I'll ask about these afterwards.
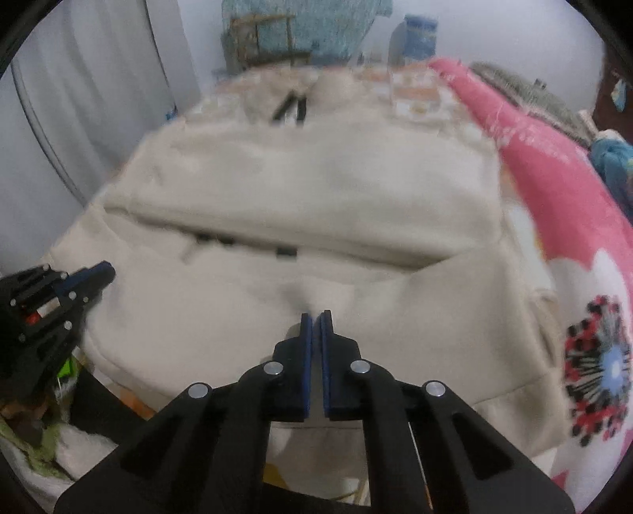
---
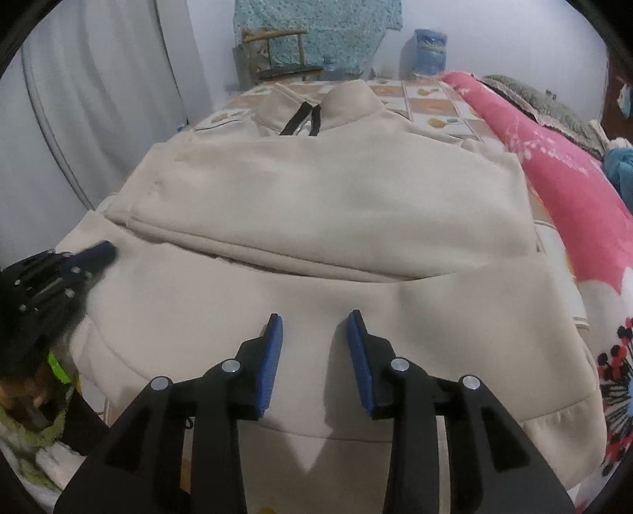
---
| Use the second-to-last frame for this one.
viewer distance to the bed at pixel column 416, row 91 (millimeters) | 382 |
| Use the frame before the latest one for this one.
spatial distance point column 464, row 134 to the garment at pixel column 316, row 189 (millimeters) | 216 |
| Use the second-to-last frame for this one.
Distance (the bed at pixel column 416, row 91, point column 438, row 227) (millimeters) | 412 |
